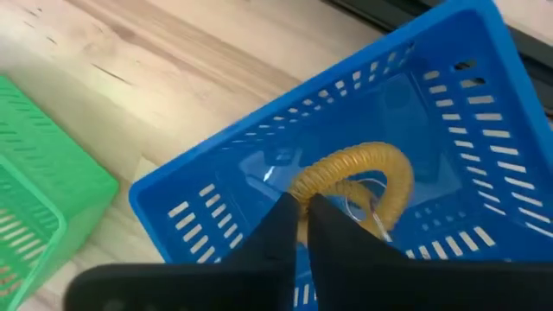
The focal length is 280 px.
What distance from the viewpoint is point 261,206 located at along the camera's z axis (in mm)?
171

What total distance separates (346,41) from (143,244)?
7.50 inches

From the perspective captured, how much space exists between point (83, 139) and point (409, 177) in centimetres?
20.8

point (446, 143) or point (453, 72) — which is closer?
point (453, 72)

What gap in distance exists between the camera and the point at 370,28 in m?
0.136

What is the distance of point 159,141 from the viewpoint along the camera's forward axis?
18.1 cm

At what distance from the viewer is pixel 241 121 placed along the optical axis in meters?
0.106

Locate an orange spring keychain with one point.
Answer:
(363, 176)

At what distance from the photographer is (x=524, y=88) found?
0.080 m

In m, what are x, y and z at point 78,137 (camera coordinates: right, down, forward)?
(-0.138, -0.014, 0.196)

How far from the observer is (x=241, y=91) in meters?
0.161

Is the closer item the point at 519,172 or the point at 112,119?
the point at 519,172

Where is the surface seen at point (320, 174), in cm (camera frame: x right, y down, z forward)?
(1.7, 0.7, 10.6)

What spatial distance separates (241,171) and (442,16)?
0.402 ft

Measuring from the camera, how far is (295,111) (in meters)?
0.119

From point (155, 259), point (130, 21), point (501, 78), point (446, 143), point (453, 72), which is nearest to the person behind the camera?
point (501, 78)

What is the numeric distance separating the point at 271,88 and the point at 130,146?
0.105 m

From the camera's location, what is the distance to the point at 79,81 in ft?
0.610
